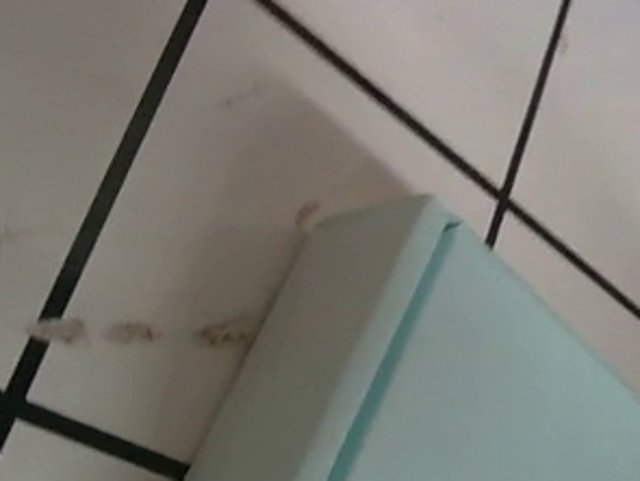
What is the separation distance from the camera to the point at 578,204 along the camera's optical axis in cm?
25.9

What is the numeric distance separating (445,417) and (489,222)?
0.085m

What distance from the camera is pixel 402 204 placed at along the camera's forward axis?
0.172 metres

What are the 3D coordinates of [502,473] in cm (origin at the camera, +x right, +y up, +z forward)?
(3.7, -4.7, 16.8)

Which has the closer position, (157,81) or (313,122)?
(157,81)

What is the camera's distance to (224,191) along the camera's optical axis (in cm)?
18.4

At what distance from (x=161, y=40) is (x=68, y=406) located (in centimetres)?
7.5

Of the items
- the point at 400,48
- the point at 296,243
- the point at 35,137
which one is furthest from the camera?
the point at 400,48

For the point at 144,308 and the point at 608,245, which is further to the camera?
the point at 608,245

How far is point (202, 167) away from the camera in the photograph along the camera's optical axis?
0.597 feet

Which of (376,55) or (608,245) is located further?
(608,245)

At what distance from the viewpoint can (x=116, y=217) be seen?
169 mm

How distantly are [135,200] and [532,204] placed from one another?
12.2cm

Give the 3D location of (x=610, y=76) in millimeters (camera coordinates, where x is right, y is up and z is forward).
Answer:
(92, 52, 273)

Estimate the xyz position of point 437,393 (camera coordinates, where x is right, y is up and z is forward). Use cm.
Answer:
(2.2, -2.9, 16.0)

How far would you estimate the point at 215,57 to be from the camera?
0.611 ft

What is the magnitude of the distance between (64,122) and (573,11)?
6.51 inches

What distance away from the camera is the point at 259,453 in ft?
0.514

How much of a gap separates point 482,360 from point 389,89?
78mm

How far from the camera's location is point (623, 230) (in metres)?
0.272

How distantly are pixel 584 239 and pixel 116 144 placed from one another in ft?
0.492

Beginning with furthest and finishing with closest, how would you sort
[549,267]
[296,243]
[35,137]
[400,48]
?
[549,267] → [400,48] → [296,243] → [35,137]

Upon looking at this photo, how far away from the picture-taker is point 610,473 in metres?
0.190
